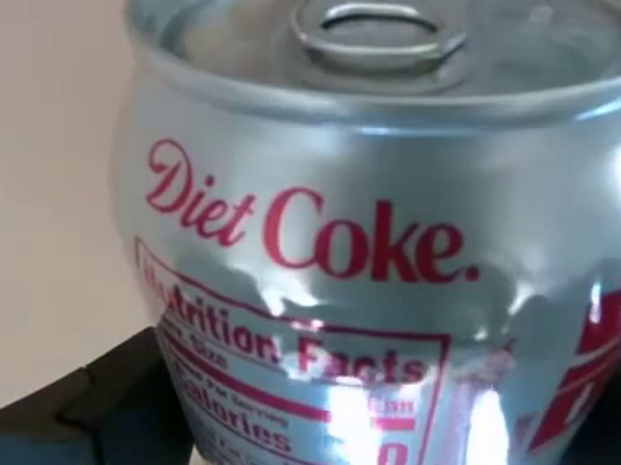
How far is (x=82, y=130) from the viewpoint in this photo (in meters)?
0.168

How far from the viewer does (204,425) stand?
0.241 feet

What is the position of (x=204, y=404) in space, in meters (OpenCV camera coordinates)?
(-0.014, 0.023, 0.070)

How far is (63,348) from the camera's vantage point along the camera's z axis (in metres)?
0.193

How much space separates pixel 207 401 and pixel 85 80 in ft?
0.428

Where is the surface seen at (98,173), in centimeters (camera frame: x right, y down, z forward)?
(-7.0, -1.9, 17.5)

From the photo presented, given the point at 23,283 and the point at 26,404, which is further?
the point at 23,283

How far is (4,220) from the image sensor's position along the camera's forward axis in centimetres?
17.1

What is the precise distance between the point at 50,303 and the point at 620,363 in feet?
0.578

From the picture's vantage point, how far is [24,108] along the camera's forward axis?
0.529 ft

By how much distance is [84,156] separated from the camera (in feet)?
0.562

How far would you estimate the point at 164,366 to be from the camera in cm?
7.9

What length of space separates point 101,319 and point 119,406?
0.139m

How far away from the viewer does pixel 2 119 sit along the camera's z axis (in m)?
0.160

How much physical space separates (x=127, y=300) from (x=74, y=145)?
0.059 metres

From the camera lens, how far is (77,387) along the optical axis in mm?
69

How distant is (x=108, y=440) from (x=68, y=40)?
135 millimetres

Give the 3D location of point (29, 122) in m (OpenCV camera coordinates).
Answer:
(-0.087, -0.034, 0.163)
